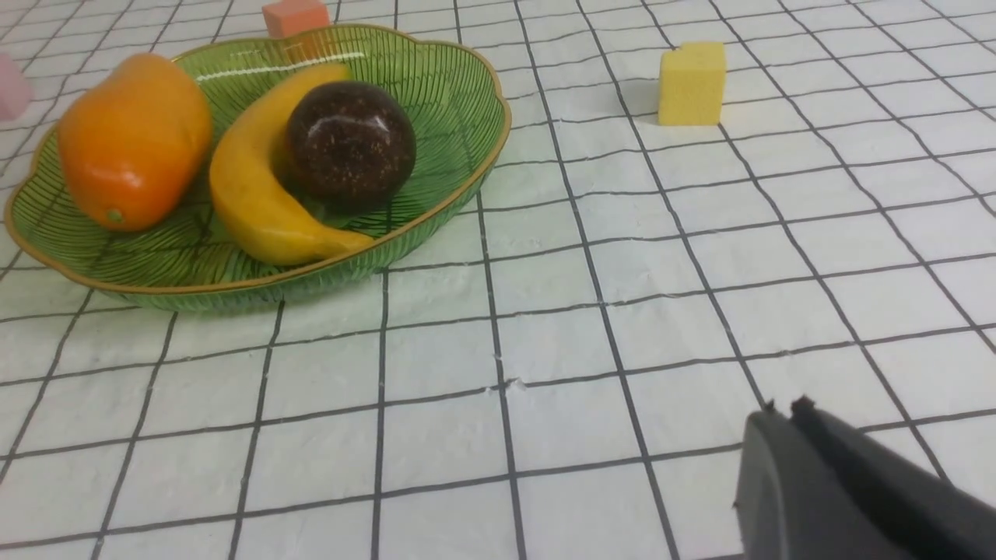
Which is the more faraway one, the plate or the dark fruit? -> plate
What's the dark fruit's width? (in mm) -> 61
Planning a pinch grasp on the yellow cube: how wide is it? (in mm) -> 35
